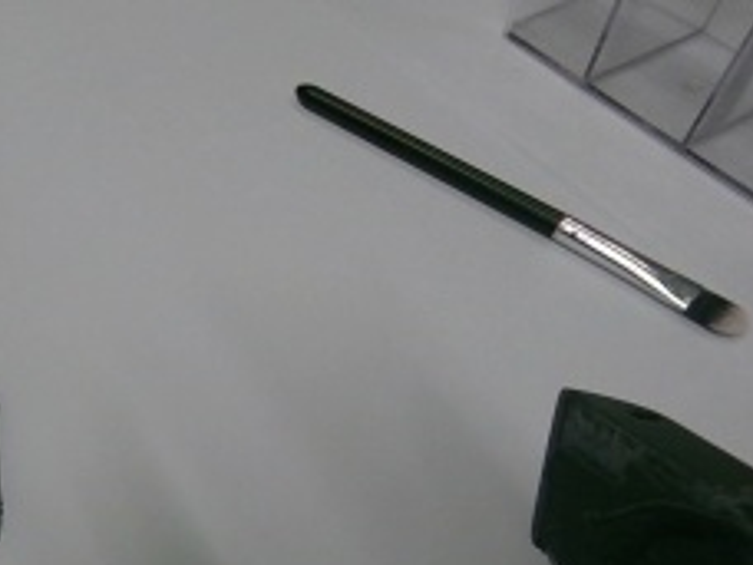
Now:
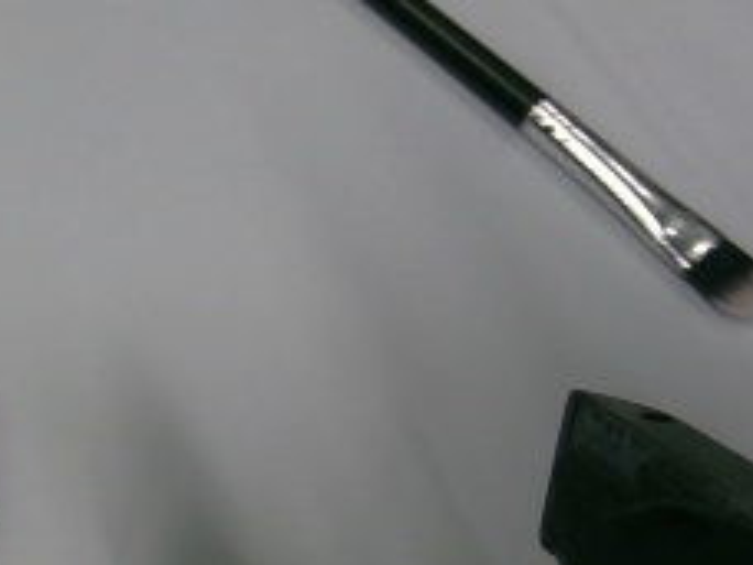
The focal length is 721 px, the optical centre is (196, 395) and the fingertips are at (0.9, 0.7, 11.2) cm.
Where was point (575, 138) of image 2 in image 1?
[594, 238]
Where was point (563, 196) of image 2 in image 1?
[592, 273]
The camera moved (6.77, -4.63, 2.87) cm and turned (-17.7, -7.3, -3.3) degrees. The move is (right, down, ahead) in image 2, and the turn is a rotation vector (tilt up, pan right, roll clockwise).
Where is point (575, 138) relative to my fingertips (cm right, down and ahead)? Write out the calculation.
In image 1: (594, 238)
Lens distortion: small
With the camera's turn undone = (594, 238) rotated by (17.7, 7.3, 3.3) degrees = (806, -17)
Parallax in x = 806 - 575 = 231 px
Pixels from centre = 806 - 196 = 610 px
Depth = (focal length × move right - pixels from centre × move ahead) / parallax = (721 × 6.77 - 610 × 2.87) / 231 = (4881.17 - 1750.7) / 231 = 3130.47 / 231 = 13.6 cm
Right of the camera = (x - centre x) × depth / focal length = (575 - 196) × 13.6 / 721 = 7.1 cm
Down from the camera = (y - centre y) × depth / focal length = (138 - 395) × 13.6 / 721 = -4.8 cm
From the fingertips = (right, down, depth) - fingertips = (7.1, -4.8, 13.6) - (0.9, 0.7, 11.2) = (6.2, -5.5, 2.4) cm
Between the fingers? no
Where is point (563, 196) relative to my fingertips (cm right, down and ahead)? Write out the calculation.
In image 1: (592, 273)
Lens distortion: small
With the camera's turn undone = (592, 273) rotated by (17.7, 7.3, 3.3) degrees = (791, 31)
Parallax in x = 791 - 563 = 228 px
Pixels from centre = 791 - 196 = 595 px
Depth = (focal length × move right - pixels from centre × move ahead) / parallax = (721 × 6.77 - 595 × 2.87) / 228 = (4881.17 - 1707.65) / 228 = 3173.52 / 228 = 13.9 cm
Right of the camera = (x - centre x) × depth / focal length = (563 - 196) × 13.9 / 721 = 7.1 cm
Down from the camera = (y - centre y) × depth / focal length = (196 - 395) × 13.9 / 721 = -3.8 cm
From the fingertips = (right, down, depth) - fingertips = (7.1, -3.8, 13.9) - (0.9, 0.7, 11.2) = (6.2, -4.5, 2.7) cm
Between the fingers? no
